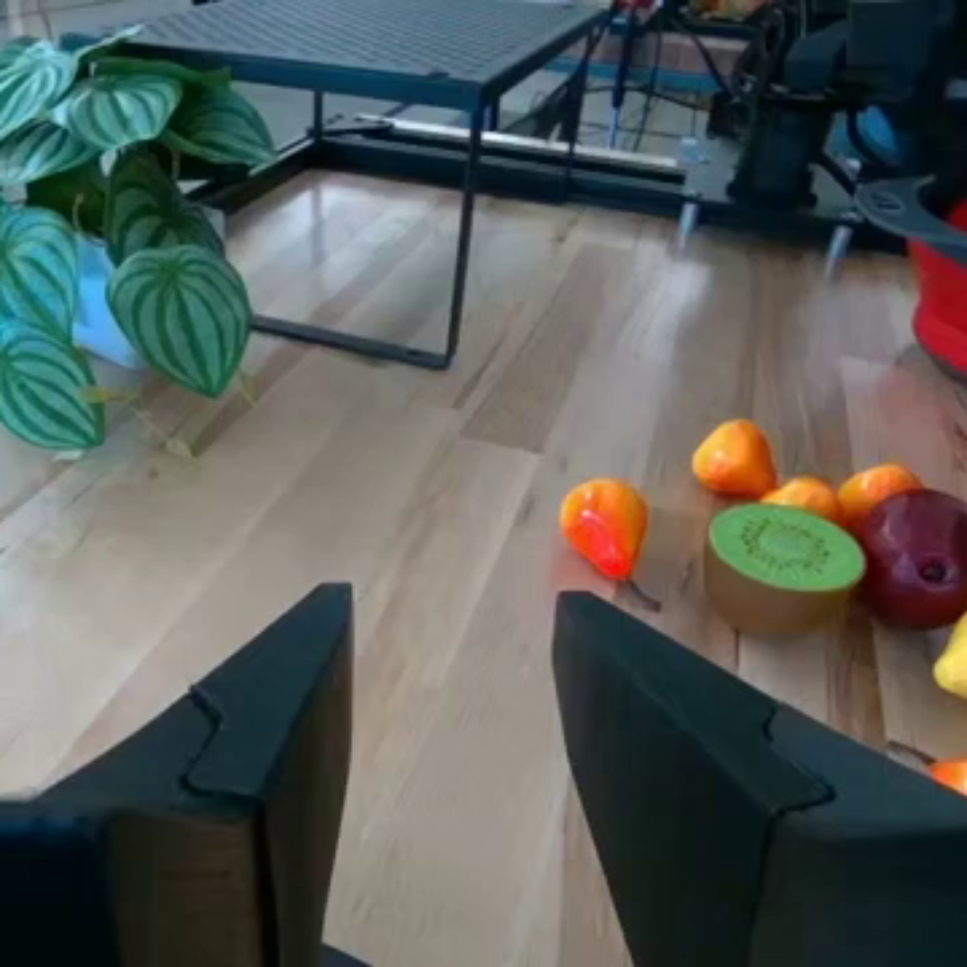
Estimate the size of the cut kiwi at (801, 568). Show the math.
Actual size ≈ 4.9 cm
Edge pixels: (705, 568), (863, 568)
Apparent size = 863 - 705 = 158 px
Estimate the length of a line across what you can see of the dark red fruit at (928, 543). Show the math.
Actual size ≈ 4.7 cm
Edge pixels: (924, 489), (936, 626)
Apparent size = √((936 - 924)² + (626 - 489)²) = 138 px
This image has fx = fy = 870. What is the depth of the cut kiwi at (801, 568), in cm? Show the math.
Depth = focal length · actual size / apparent size = 870 · 4.9 / 158 = 27.0 cm
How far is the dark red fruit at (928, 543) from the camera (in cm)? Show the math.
Depth = focal length · actual size / apparent size = 870 · 4.7 / 138 = 29.6 cm
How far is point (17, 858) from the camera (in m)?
0.034
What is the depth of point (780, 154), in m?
0.626
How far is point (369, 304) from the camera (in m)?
0.515
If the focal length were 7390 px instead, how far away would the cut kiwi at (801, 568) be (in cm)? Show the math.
Depth = focal length · actual size / apparent size = 7390 · 4.9 / 158 = 229.2 cm
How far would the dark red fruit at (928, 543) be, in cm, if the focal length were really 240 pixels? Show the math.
Depth = focal length · actual size / apparent size = 240 · 4.7 / 138 = 8.2 cm
